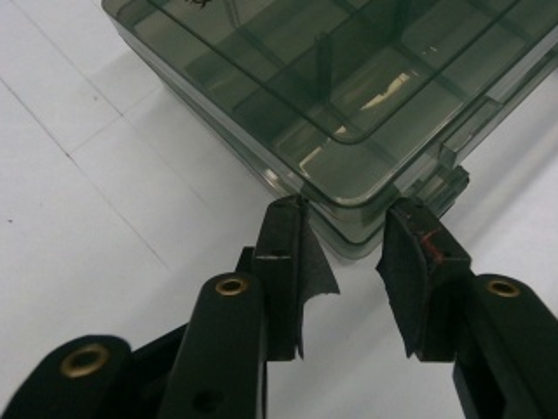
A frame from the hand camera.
Find the depth of the spot at x=328, y=360. Use metres. Answer: 0.140
In terms of distance to the camera, which is greater: the box located at x=356, y=79 or the spot at x=253, y=325? Answer: box located at x=356, y=79
I'd like the distance from the camera to the spot at x=518, y=159. Use metres. Answer: 0.157
